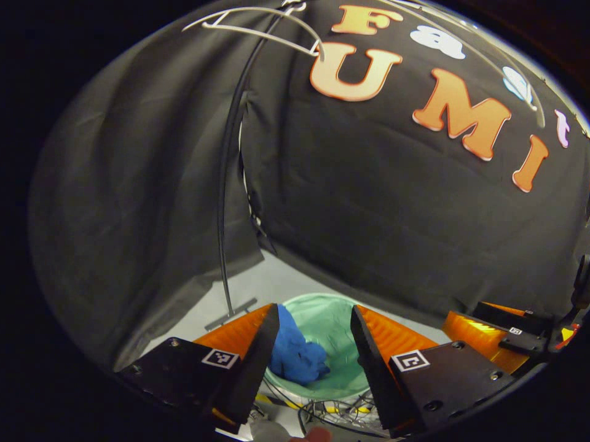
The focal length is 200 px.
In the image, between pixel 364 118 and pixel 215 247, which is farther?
pixel 215 247

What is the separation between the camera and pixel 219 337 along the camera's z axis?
3.48 inches

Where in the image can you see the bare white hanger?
(259, 27)

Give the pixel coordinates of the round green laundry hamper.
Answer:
(329, 320)

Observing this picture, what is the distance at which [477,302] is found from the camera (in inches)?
24.67

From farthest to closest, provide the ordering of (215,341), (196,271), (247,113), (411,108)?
(196,271) → (247,113) → (411,108) → (215,341)

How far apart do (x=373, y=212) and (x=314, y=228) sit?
293 mm

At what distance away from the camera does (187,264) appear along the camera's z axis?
0.761 meters

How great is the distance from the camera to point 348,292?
1009 mm

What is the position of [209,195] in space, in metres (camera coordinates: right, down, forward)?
(-0.356, -0.119, 0.759)

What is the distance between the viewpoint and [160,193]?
556mm

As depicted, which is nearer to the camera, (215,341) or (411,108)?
(215,341)

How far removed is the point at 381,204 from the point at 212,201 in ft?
2.280

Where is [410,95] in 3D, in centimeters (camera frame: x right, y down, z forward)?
(36.6, -48.7, 44.1)

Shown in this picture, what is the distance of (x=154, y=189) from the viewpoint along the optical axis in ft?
1.716

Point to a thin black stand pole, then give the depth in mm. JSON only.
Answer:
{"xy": [224, 202], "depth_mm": 413}

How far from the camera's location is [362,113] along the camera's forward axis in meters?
0.568

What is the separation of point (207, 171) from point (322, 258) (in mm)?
731

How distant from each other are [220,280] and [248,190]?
0.517 m

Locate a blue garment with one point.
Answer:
(297, 359)

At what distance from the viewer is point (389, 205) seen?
710 mm
